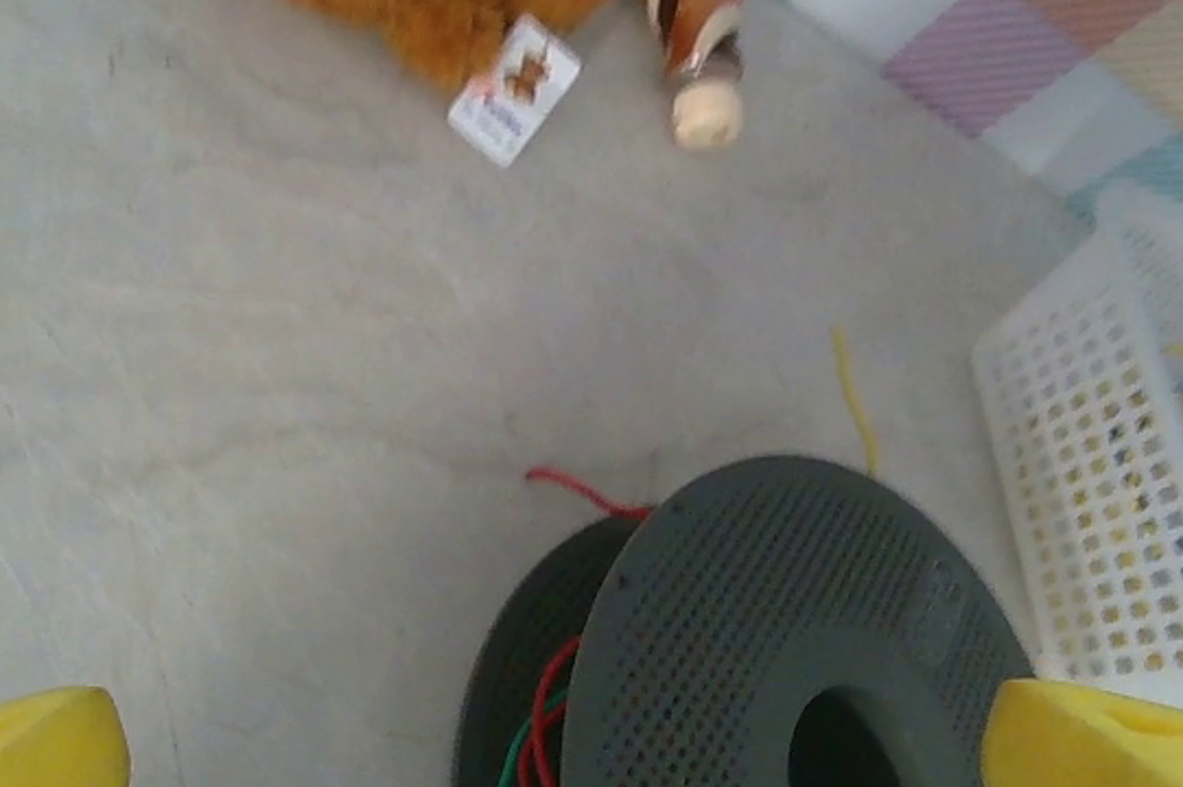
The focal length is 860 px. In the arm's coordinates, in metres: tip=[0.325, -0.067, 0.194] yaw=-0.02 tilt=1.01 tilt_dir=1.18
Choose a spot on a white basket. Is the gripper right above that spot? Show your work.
White basket: at (1138, 600)
Spot straight below the gripper: (220, 785)
Offset right in the image ≈ 0.337 m
Offset up in the image ≈ 0.072 m
Image right, in the arm's axes = (cos(yaw), sin(yaw)) = (cos(-0.02), sin(-0.02)) = (1.000, -0.020)
Image up, in the arm's axes = (-sin(yaw), cos(yaw)) = (0.020, 1.000)
Move = offset right · image right + offset up · image up = 0.337 · (1.000, -0.020) + 0.072 · (0.020, 1.000) = (0.338, 0.065) m
Target = tip + move = (0.325, -0.067) + (0.338, 0.065) = (0.663, -0.002) m
Length of the move = √(0.338² + 0.065²) = 0.344 m
Lined up (within 0.02 m)? 0.344 ≥ 0.02, so no
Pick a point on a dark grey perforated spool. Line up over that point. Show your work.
Dark grey perforated spool: at (788, 608)
Spot straight below the gripper: (220, 785)
Offset right in the image ≈ 0.137 m
Offset up in the image ≈ 0.048 m
Image right, in the arm's axes = (cos(yaw), sin(yaw)) = (cos(-0.02), sin(-0.02)) = (1.000, -0.020)
Image up, in the arm's axes = (-sin(yaw), cos(yaw)) = (0.020, 1.000)
Move = offset right · image right + offset up · image up = 0.137 · (1.000, -0.020) + 0.048 · (0.020, 1.000) = (0.138, 0.045) m
Target = tip + move = (0.325, -0.067) + (0.138, 0.045) = (0.463, -0.022) m
Length of the move = √(0.138² + 0.045²) = 0.145 m
Lined up already (within 0.02 m)? 0.145 ≥ 0.02, so no
